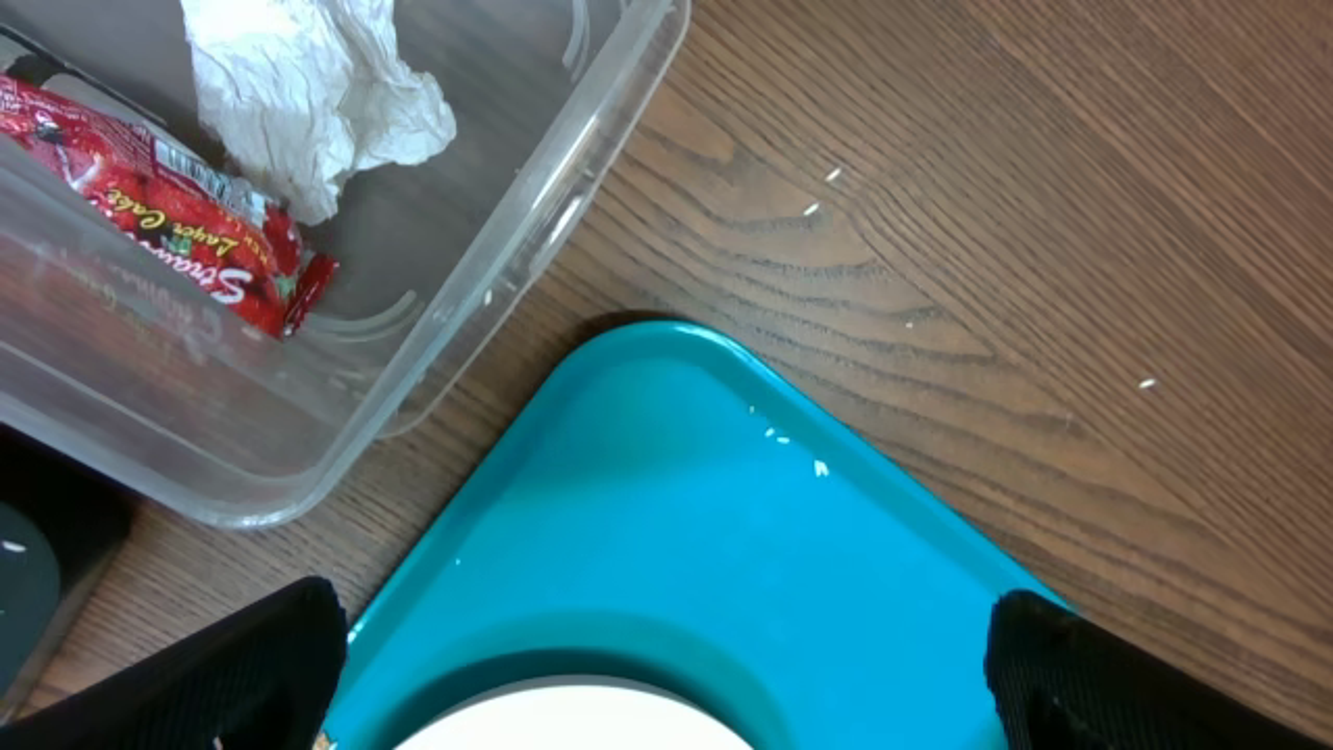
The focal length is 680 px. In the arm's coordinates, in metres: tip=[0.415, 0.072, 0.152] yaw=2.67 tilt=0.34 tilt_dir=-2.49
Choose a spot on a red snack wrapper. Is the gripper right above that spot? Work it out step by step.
Red snack wrapper: at (192, 211)
Going straight down, the gripper lands at: (601, 407)
Error right in the image ≈ -0.117 m
Error up in the image ≈ 0.065 m
Image right, in the arm's axes = (cos(yaw), sin(yaw)) = (cos(2.67), sin(2.67)) = (-0.891, 0.454)
Image up, in the arm's axes = (-sin(yaw), cos(yaw)) = (-0.454, -0.891)
Move = error right × image right + error up × image up = -0.117 × (-0.891, 0.454) + 0.065 × (-0.454, -0.891) = (0.075, -0.111) m
New position = tip + move = (0.415, 0.072) + (0.075, -0.111) = (0.490, -0.039) m
Length of the move = √(0.075² + (-0.111)²) = 0.134 m
Lined up (within 0.02 m)? 0.134 ≥ 0.02, so no
